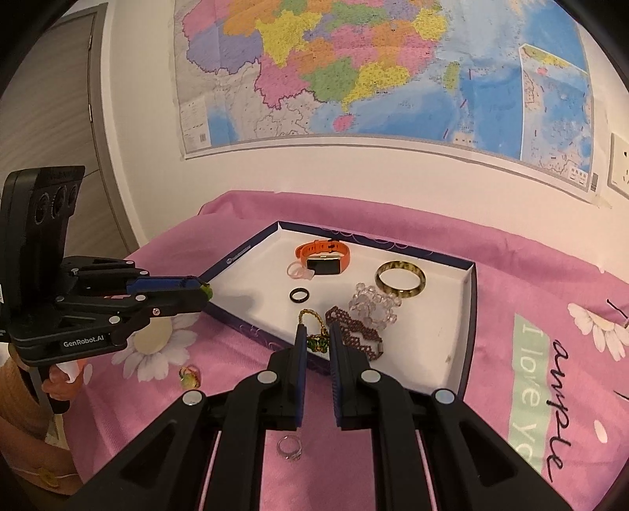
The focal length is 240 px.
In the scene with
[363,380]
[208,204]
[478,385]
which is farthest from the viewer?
[208,204]

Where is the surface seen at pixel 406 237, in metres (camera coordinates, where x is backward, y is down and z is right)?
(-0.358, -0.055, 0.143)

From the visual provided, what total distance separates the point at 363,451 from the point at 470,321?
0.15m

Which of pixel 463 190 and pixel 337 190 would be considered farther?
pixel 337 190

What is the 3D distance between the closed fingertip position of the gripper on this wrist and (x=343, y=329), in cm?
10.5

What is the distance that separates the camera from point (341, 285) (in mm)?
284

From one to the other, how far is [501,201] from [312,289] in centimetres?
30.5

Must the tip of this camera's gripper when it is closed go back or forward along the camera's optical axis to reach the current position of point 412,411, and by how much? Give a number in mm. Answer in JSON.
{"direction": "back", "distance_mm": 68}

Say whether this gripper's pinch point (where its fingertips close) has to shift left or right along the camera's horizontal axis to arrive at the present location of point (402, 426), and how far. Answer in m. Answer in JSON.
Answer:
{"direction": "right", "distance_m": 0.023}

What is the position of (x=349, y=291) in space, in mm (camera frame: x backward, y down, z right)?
(-274, 23, 38)

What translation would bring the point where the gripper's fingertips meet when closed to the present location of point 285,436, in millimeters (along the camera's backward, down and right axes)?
(-21, 87, -24)

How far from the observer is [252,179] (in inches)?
19.64

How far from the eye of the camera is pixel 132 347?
0.723 feet

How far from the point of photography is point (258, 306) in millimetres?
269

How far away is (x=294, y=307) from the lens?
262 millimetres

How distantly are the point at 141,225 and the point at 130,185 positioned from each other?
0.832ft

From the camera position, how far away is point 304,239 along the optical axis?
36.7cm

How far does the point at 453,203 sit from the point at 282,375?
351 millimetres

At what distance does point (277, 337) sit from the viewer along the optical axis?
7.63 inches

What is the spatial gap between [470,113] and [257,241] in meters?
0.36

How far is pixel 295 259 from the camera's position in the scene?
0.34 meters

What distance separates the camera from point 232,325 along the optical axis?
0.24 metres

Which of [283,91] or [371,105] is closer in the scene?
[371,105]

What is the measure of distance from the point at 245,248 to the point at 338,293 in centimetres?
15.0

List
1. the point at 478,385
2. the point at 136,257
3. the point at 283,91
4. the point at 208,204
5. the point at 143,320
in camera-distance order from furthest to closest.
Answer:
1. the point at 208,204
2. the point at 136,257
3. the point at 283,91
4. the point at 478,385
5. the point at 143,320

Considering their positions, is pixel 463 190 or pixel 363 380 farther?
pixel 463 190

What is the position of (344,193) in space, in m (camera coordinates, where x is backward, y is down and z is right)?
(-0.408, -0.138, 0.051)
